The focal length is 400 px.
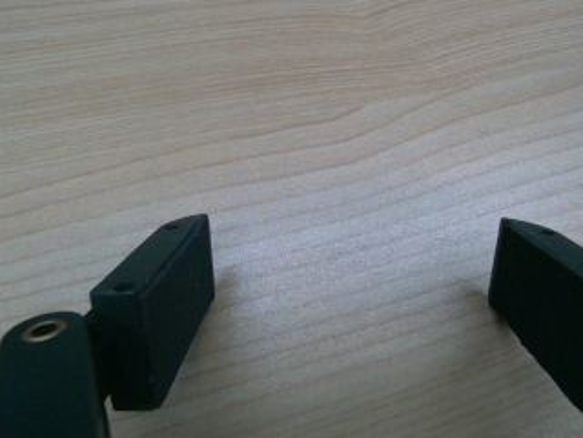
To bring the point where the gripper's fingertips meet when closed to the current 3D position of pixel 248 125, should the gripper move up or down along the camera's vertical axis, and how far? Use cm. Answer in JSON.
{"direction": "up", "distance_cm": 3.9}

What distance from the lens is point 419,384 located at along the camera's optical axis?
9.4cm

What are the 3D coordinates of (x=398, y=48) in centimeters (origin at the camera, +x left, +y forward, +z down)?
(-4.1, 15.0, -6.6)

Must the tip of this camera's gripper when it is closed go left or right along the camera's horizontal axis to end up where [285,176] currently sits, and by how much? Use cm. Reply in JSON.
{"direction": "left", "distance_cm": 1.8}

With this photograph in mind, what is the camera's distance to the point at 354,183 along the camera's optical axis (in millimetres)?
122

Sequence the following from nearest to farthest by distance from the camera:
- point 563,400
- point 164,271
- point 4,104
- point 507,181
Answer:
point 164,271 → point 563,400 → point 507,181 → point 4,104

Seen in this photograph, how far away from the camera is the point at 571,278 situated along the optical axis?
0.219 ft

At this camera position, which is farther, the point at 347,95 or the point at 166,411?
the point at 347,95

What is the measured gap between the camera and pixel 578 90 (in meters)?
0.137

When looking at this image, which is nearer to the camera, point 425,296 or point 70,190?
point 425,296

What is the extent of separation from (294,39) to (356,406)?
0.431 feet

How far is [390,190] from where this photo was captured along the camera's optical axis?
120mm

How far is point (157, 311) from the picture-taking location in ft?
0.222

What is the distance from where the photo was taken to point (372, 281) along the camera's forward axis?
0.107 metres

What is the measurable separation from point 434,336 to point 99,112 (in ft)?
0.426

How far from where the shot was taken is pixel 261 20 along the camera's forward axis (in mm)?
161

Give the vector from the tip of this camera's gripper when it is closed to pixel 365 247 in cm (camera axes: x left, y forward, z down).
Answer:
(-0.5, -0.1, 0.0)

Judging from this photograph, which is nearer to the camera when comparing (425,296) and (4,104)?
(425,296)

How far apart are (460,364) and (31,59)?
0.591 ft

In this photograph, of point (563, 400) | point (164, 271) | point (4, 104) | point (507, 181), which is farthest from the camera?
point (4, 104)

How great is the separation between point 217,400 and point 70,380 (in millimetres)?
49

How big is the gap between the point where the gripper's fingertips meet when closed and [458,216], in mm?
35

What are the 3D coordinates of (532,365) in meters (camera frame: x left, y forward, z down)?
(-0.060, 0.095, 0.037)

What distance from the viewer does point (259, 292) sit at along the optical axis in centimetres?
10.7

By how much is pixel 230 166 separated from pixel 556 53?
13.2 cm

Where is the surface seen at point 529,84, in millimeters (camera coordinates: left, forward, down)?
(-87, 139, -49)

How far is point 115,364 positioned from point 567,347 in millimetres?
79
